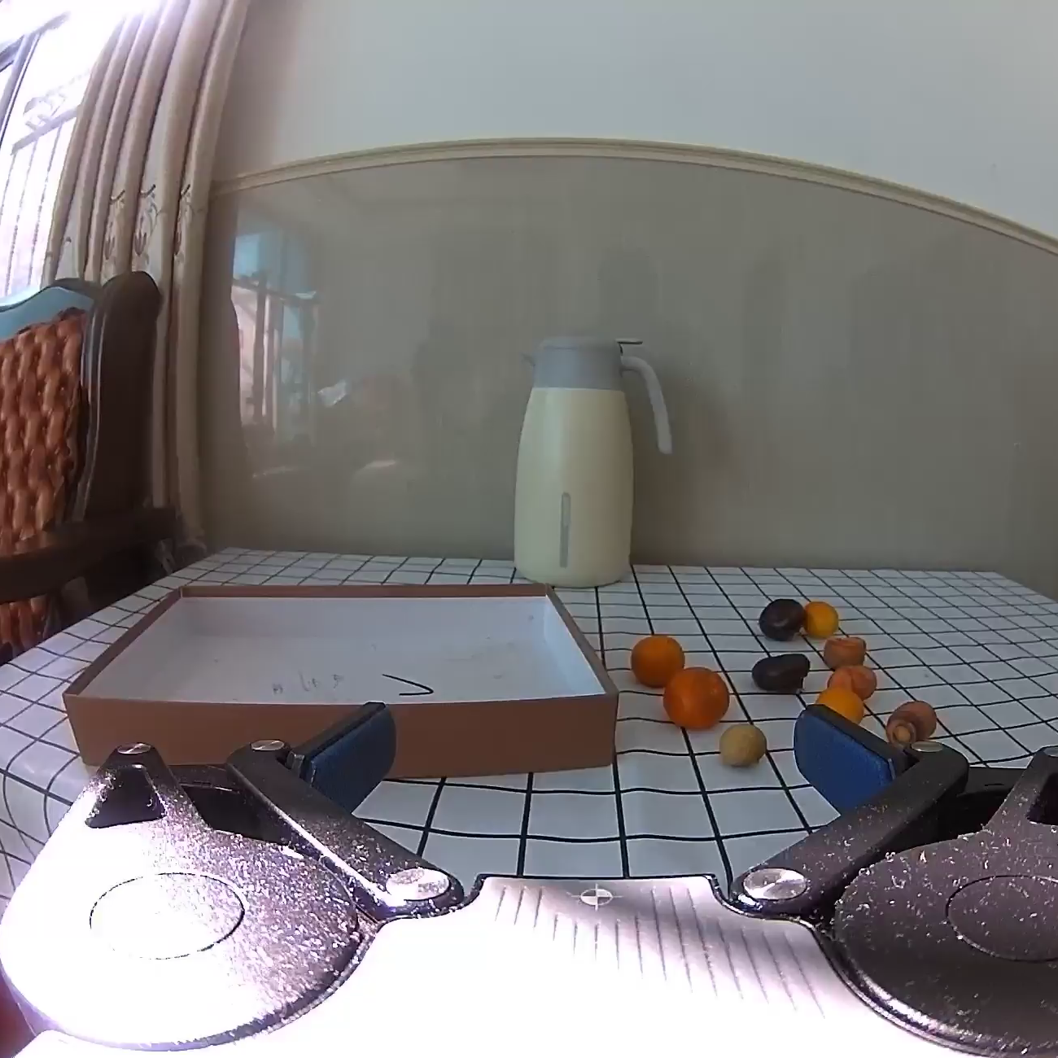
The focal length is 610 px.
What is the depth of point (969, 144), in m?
0.68
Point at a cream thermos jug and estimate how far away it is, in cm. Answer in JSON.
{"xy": [577, 442], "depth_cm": 63.8}
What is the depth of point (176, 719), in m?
0.27
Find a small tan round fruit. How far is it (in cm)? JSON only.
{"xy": [740, 744], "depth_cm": 33.2}
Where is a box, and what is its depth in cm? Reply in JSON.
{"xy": [491, 681], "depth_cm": 43.3}
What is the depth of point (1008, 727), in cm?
36.1
